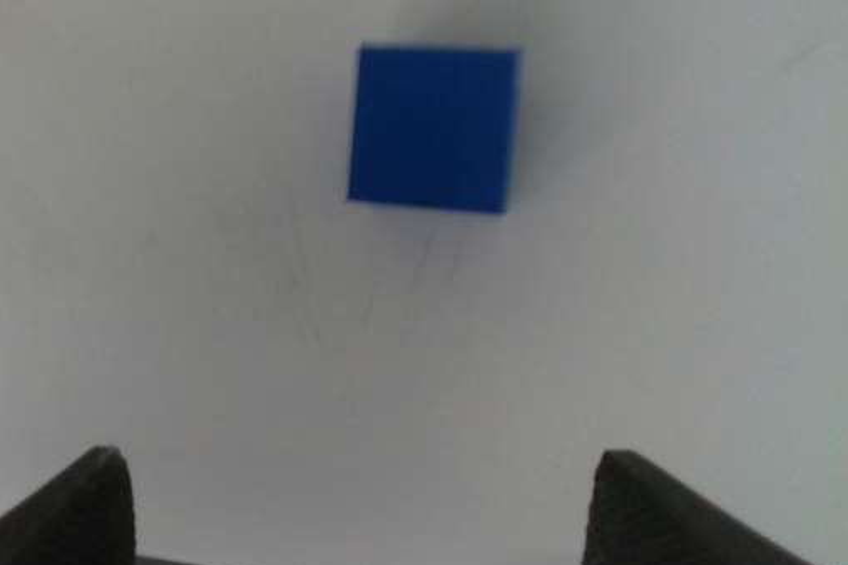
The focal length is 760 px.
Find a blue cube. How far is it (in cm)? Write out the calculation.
Location: (437, 92)
Endpoints: (356, 119), (512, 132)
Span in pixels = sqrt((512 - 356)^2 + (132 - 119)^2) = 157 px
Actual span: about 5.1 cm
Depth = focal length * actual span / span in pixels = 760 * 5.1 / 157 = 24.7 cm
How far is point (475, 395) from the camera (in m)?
0.303
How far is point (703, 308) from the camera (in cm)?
27.8
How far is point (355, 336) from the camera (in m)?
0.312
